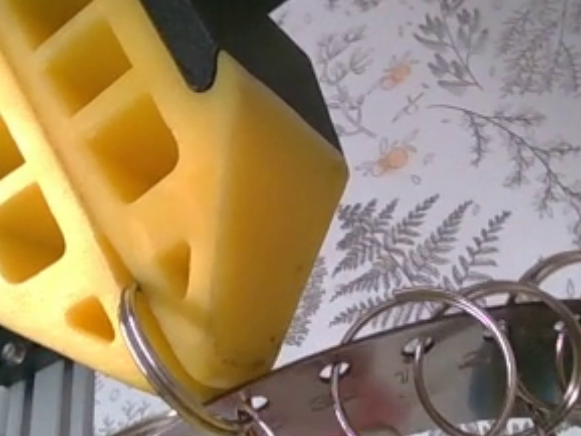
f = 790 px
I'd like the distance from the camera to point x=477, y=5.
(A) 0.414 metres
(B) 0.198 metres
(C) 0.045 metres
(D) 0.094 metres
A

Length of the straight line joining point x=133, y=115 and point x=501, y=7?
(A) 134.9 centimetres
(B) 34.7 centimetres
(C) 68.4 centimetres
B

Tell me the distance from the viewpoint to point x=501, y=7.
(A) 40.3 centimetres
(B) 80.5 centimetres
A

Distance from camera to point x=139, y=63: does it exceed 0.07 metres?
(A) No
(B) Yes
B

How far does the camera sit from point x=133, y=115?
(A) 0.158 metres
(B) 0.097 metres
B

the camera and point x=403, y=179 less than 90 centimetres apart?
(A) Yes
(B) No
A

